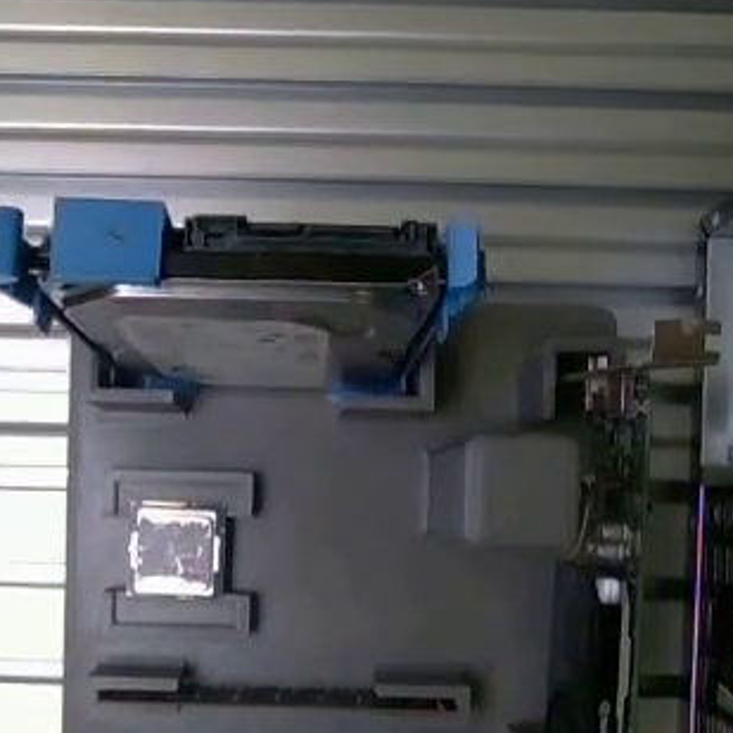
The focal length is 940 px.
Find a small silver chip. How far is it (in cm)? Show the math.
Pixel: (176, 542)
Endpoints: (129, 550), (221, 550)
Span in the image = 221 - 129 = 92 px
Actual span: about 3.5 cm
Distance from the camera = focal length * actual span / span in the image = 940 * 3.5 / 92 = 35.8 cm
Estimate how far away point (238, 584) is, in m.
0.370
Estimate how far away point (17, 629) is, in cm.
37.8
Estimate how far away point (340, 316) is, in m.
0.245
